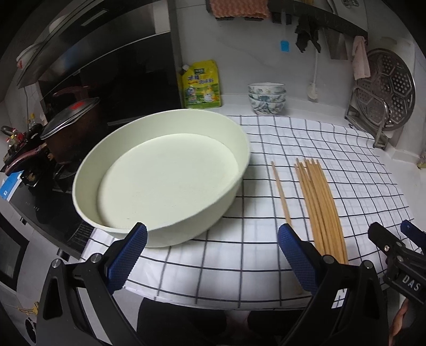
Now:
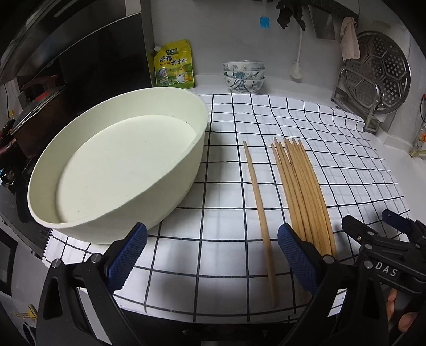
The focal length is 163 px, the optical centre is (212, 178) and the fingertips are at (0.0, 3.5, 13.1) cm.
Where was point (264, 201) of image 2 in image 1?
[290, 212]
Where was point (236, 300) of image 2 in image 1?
[270, 289]
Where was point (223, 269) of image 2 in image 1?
[261, 265]
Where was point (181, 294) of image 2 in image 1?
[227, 286]
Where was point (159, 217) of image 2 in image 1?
[209, 225]
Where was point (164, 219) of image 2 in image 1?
[211, 227]
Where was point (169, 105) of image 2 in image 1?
[206, 126]
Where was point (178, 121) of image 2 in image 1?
[214, 141]
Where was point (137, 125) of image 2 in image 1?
[175, 142]
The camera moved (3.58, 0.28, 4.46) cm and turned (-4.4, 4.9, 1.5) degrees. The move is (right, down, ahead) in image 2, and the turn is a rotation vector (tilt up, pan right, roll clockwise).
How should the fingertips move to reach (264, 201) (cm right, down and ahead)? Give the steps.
Match in image 1: (290, 212)
Lens distortion: too large to triangulate
Depth by eye ≈ 19.2 cm
Right of the camera ≈ 6.4 cm
Down from the camera ≈ 2.8 cm
From the fingertips = (right, down, depth) - fingertips = (6.4, 2.8, 19.2) - (0.0, 3.5, 13.1) = (6.4, -0.7, 6.1) cm
Would closing now pinch that exact spot? no
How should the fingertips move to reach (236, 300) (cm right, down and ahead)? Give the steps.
Match in image 1: (270, 289)
Lens distortion: significant, but it mostly cancels in the depth
Corrected for the turn = (270, 289) rotated by (4.4, -4.9, -1.5) degrees = (255, 268)
Disparity in y = 268 - 300 = -32 px
Pixels from centre = 268 - 178 = 90 px
Depth = (focal length * move down - pixels from centre * move ahead) / disparity = (163 * 0.28 - 90 * 4.46) / (-32) = (45.64 - 401.4) / (-32) = -355.76 / (-32) = 11.1 cm
Right of the camera ≈ 2.0 cm
Down from the camera ≈ 10.5 cm
From the fingertips = (right, down, depth) - fingertips = (2.0, 10.5, 11.1) - (0.0, 3.5, 13.1) = (2.0, 7.0, -2.0) cm
Would closing now pinch that exact spot? no
